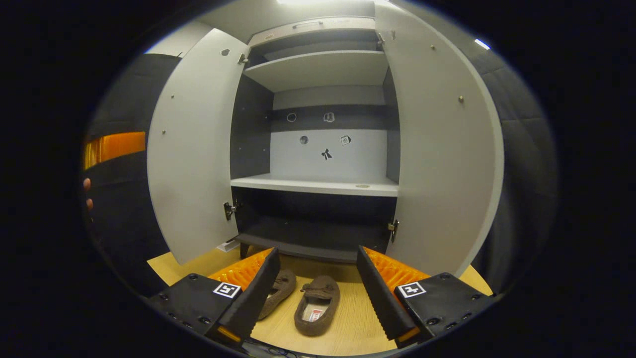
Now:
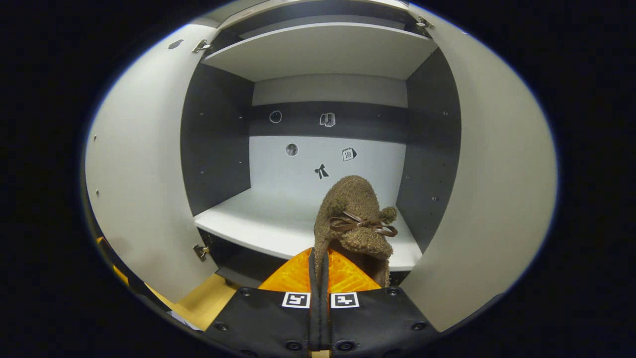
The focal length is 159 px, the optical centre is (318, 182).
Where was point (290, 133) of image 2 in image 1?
[302, 128]
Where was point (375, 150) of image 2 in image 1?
[365, 136]
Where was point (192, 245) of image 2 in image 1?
[224, 201]
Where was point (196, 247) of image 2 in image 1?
[226, 204]
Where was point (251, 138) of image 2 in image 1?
[272, 134]
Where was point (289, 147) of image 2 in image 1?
[302, 138]
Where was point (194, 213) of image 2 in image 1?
[231, 176]
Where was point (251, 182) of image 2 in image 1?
[270, 167]
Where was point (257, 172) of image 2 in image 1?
[276, 159]
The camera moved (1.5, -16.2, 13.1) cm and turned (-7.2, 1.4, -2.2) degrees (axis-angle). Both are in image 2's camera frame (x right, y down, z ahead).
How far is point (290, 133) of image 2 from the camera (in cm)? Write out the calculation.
In image 1: (302, 128)
Lens distortion: too large to triangulate
Depth ≈ 44.0 cm
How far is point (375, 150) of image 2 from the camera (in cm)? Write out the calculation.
In image 1: (365, 136)
Lens distortion: too large to triangulate
Depth ≈ 40.8 cm
